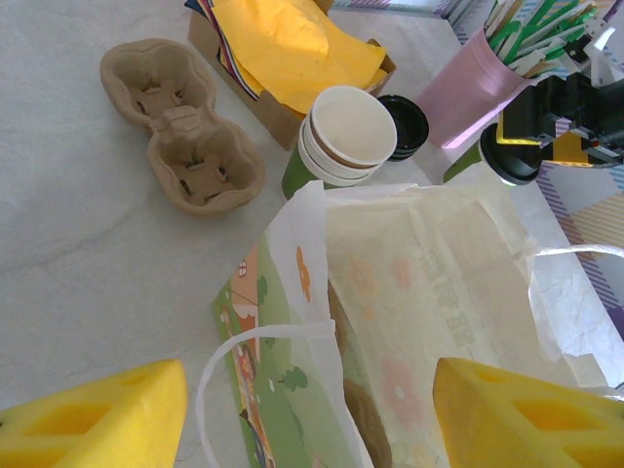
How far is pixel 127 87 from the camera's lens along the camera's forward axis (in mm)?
417

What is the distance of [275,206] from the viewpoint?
0.459 metres

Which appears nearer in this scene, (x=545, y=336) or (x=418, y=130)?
(x=545, y=336)

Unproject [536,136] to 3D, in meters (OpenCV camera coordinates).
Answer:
(0.238, -0.103, 0.392)

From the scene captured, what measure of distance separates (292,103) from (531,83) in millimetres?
306

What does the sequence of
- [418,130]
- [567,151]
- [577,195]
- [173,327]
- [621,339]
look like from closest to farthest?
[173,327] → [567,151] → [418,130] → [621,339] → [577,195]

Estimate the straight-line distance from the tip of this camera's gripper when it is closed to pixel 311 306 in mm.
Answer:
71

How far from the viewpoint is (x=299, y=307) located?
175 mm

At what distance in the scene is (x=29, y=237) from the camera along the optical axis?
13.87 inches

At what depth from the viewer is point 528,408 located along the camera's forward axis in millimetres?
70

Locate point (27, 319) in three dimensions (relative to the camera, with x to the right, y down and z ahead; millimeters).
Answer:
(-242, 73, 328)

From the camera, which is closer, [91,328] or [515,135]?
[91,328]

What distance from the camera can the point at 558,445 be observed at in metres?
0.057

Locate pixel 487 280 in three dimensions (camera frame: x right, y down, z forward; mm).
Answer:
(111, 28, 233)

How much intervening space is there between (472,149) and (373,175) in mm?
133

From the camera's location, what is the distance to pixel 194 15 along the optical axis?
0.468m

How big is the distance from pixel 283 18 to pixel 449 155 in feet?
1.059

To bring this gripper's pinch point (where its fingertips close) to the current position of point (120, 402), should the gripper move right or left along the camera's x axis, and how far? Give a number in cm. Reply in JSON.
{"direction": "left", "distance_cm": 3.5}

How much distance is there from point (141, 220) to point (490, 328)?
0.334 meters

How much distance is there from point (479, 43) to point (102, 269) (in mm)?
516

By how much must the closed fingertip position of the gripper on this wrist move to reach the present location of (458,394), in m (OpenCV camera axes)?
(0.031, -0.002, -0.013)

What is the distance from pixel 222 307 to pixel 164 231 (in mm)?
113

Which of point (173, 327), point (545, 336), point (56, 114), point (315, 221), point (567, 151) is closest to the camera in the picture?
point (315, 221)

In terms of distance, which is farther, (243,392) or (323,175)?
(323,175)

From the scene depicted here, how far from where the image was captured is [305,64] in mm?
507

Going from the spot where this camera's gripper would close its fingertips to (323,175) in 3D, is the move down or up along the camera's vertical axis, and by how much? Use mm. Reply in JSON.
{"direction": "up", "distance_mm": 93}

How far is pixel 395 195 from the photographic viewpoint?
23.9 cm
